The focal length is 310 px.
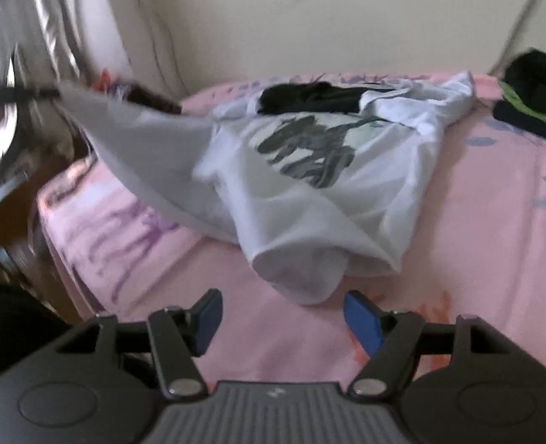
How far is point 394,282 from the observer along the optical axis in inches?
7.16

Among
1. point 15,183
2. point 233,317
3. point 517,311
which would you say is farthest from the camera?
point 15,183

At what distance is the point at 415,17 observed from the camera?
45.1 cm

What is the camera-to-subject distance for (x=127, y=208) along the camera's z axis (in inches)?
14.93

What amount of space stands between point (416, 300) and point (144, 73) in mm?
1032

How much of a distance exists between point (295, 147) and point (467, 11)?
422mm

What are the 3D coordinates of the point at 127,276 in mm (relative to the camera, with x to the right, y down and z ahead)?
(-134, 50, 263)

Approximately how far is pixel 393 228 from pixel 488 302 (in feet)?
0.270

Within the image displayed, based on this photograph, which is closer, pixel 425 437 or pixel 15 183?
pixel 425 437

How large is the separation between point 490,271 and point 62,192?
27.03 inches

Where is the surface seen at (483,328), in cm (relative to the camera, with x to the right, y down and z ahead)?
(6.2, 3.1, 7.3)

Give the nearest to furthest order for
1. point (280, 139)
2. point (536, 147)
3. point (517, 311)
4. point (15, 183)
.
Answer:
point (517, 311) < point (536, 147) < point (280, 139) < point (15, 183)

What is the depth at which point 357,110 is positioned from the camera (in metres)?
0.399

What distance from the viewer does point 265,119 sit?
46.7 cm

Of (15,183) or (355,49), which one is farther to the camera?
(15,183)

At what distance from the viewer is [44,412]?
0.039 m

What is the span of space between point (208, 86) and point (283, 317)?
942 mm

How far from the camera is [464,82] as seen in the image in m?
0.363

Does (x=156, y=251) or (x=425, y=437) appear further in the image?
(x=156, y=251)

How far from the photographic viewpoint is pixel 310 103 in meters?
0.450

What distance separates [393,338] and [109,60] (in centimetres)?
120.2

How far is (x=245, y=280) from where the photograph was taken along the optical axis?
21.9cm

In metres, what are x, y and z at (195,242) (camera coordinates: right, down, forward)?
(-0.069, 0.018, 0.274)
